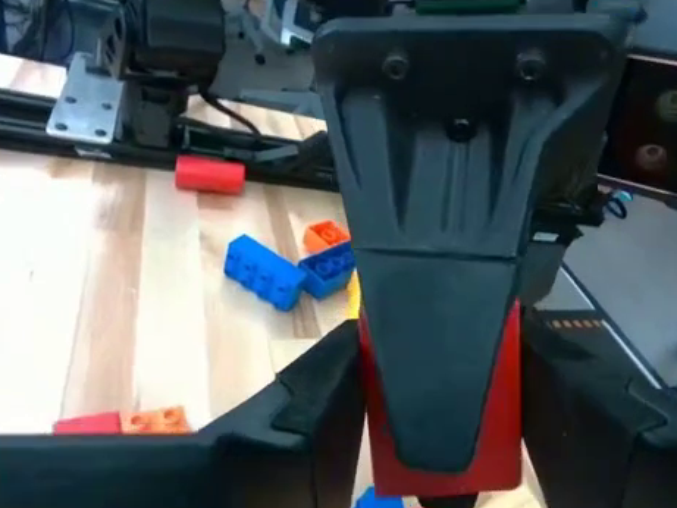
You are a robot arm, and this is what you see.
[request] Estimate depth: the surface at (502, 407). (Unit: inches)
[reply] 3.5 in
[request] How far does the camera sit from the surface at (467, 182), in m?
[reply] 0.091 m
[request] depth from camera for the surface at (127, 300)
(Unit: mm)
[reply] 356 mm
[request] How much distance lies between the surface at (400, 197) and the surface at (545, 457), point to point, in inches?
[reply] 2.1 in
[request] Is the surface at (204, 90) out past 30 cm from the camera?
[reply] yes
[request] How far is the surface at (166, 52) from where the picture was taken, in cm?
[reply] 40.7 cm
